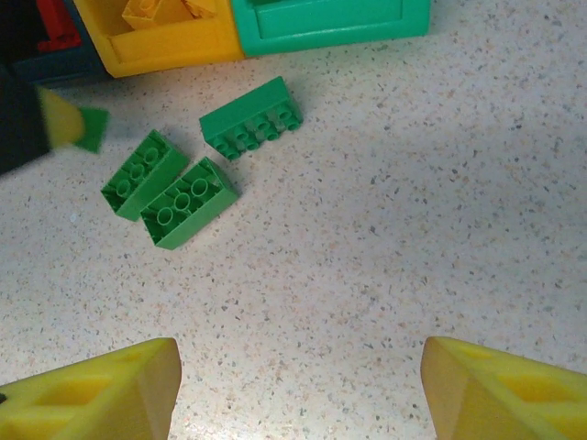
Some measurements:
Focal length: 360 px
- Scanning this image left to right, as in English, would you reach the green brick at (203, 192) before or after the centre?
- Before.
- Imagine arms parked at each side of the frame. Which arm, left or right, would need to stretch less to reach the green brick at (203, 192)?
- Left.
